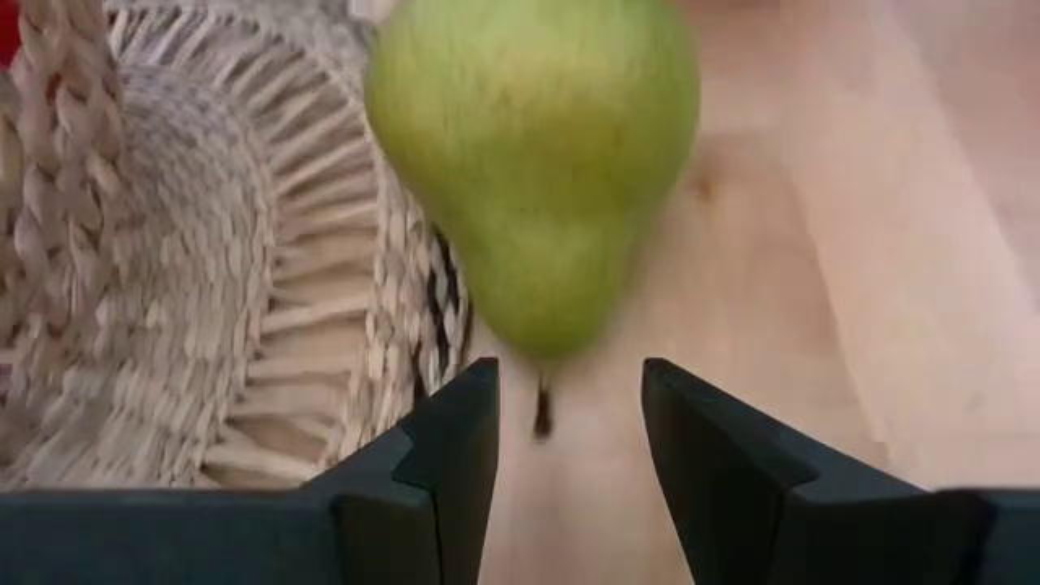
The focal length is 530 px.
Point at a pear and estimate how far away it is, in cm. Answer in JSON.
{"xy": [532, 95], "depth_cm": 10.1}
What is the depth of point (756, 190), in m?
0.153
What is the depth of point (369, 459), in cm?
6.6
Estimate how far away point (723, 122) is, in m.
0.165
